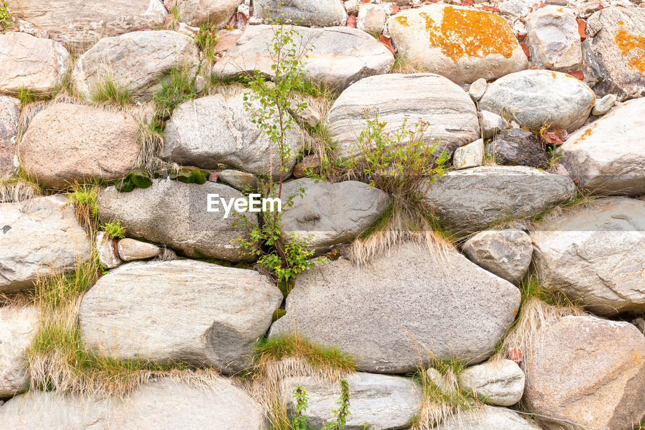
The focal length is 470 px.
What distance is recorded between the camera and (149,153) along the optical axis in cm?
344

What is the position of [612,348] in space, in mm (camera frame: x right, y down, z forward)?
(1914, 880, 3238)

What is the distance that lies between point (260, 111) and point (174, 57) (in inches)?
35.4

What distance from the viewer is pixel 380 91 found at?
378 centimetres

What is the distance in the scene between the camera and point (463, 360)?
10.6 ft

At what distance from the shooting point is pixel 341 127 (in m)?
3.66

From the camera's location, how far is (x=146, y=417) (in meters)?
2.98

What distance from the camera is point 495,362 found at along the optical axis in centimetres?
323

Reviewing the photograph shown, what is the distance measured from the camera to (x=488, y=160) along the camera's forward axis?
3622 millimetres

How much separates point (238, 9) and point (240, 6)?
0.02 meters

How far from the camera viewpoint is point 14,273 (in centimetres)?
312

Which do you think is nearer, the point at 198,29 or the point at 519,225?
the point at 519,225

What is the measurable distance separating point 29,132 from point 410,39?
3.18 m

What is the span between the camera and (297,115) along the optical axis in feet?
11.8

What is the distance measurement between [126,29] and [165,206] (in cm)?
180

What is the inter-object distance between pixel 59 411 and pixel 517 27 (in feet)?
15.6

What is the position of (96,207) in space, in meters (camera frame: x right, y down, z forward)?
(-1.64, -0.06, 3.35)

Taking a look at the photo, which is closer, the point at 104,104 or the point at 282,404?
the point at 282,404

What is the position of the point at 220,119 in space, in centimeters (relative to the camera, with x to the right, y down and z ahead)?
(-77, -72, 354)

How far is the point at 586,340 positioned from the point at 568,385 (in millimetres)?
325

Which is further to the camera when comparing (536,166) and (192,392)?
(536,166)
